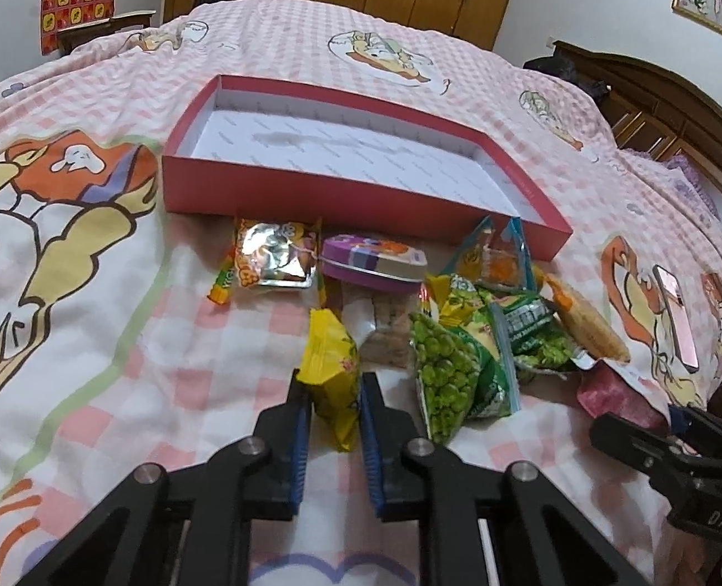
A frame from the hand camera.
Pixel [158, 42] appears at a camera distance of 48.6cm.
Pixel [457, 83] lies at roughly 68.5cm from the camera.
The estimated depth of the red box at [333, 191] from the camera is 16.4cm.
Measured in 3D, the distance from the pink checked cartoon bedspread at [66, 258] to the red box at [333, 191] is 14.4cm.
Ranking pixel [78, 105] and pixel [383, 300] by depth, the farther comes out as pixel [78, 105].
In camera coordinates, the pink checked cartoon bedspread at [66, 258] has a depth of 12.4cm.
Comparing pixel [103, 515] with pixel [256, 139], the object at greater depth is pixel [256, 139].
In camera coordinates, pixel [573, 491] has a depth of 12.2cm.
